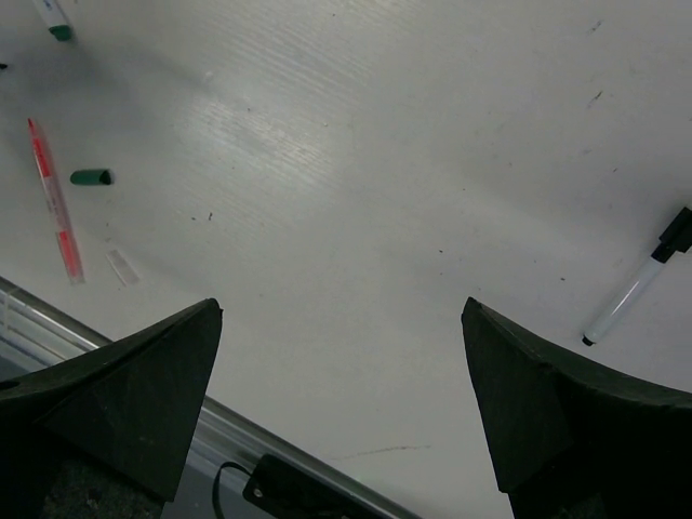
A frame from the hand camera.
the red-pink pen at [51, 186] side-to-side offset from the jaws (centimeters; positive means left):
25.2
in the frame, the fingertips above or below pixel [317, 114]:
below
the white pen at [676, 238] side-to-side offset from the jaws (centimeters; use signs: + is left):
-19.2
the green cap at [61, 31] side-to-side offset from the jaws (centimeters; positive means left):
20.4
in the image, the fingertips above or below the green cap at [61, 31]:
below
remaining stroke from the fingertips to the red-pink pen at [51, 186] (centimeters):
19.0
